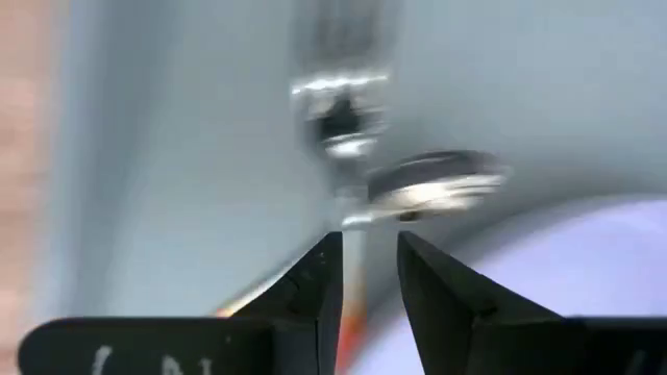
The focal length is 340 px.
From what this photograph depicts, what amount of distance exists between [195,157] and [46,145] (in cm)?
4.7

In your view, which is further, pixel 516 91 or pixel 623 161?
pixel 623 161

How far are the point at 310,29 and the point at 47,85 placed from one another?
0.084 m

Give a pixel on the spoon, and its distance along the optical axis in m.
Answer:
(433, 181), 0.127 m

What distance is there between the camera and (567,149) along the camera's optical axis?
14.9 cm

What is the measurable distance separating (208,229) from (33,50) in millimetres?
79

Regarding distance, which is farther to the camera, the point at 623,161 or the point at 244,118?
the point at 623,161

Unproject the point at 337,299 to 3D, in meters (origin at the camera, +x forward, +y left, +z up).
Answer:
(0.094, 0.000, -0.030)

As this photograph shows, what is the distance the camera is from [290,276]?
0.237 ft

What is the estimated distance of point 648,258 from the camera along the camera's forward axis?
0.166 m

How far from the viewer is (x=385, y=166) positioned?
0.459 ft

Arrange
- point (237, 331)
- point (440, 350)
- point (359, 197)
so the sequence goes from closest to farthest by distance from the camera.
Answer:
point (237, 331), point (440, 350), point (359, 197)

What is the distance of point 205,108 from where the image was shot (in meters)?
0.115

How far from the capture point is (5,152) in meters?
0.110

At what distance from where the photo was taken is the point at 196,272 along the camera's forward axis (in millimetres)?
148

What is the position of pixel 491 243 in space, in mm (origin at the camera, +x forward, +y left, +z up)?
(150, -70, -23)

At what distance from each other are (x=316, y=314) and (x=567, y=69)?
0.452 ft

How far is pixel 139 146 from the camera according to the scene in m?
0.117
